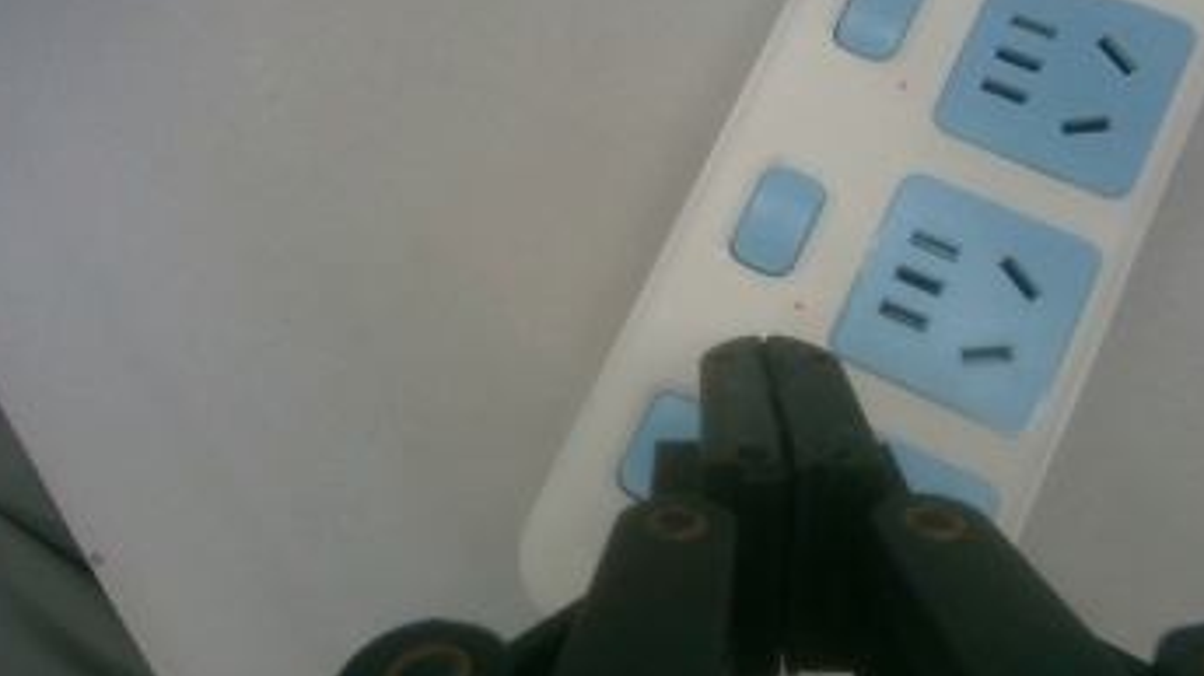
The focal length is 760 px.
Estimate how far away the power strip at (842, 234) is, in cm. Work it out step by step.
Actual size ≈ 6.8 cm
Endpoints: (708, 167), (1090, 359)
Size in pixels = √((1090 − 708)² + (359 − 167)²) = 428 px
Depth = focal length × actual size ÷ size in pixels = 760 × 6.8 ÷ 428 = 12.1 cm
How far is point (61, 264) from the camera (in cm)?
16.9
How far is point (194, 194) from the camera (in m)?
0.169
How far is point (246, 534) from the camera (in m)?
0.156
